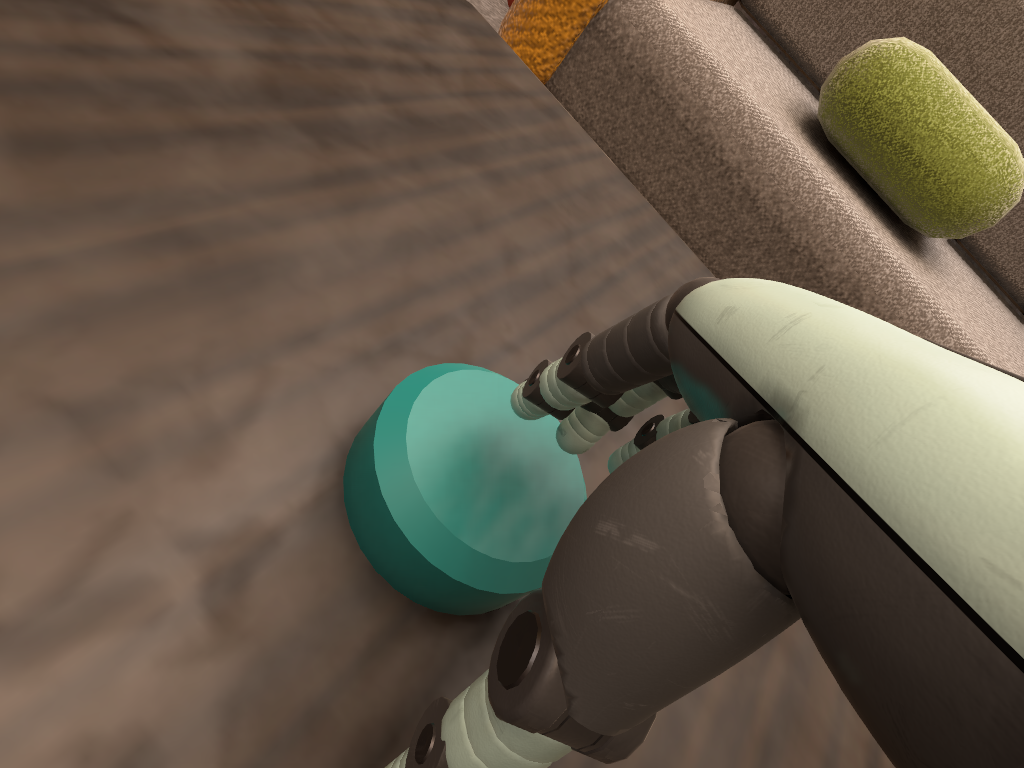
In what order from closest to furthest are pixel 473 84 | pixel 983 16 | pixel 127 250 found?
1. pixel 127 250
2. pixel 473 84
3. pixel 983 16

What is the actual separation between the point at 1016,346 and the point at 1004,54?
0.690 meters

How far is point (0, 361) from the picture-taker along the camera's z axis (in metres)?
0.176

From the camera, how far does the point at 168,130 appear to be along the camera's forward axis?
257 millimetres

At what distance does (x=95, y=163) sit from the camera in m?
0.229

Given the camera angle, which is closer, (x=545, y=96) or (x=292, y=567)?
(x=292, y=567)

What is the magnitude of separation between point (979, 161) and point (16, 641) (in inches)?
57.56

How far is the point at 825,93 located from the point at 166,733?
1.461 m

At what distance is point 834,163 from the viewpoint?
4.292 feet

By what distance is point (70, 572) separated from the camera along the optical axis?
160 millimetres

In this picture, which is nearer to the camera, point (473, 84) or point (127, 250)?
point (127, 250)

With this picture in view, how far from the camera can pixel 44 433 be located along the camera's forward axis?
17.3 cm

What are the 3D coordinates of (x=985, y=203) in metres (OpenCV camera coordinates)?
(0.897, -0.342, 1.135)

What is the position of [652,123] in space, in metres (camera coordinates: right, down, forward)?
(0.282, -0.522, 1.201)

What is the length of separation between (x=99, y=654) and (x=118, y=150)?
0.621 ft

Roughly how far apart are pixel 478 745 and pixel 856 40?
1.941 metres

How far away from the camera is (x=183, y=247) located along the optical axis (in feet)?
0.759

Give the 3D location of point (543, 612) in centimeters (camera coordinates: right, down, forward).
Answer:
(0.5, 3.7, 9.6)

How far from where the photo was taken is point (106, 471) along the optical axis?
0.580 ft

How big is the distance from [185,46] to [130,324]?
0.558ft

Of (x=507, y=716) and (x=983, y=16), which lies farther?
(x=983, y=16)

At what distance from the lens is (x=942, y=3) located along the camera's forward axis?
1.431m

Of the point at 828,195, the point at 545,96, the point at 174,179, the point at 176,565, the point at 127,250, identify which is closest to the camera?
the point at 176,565
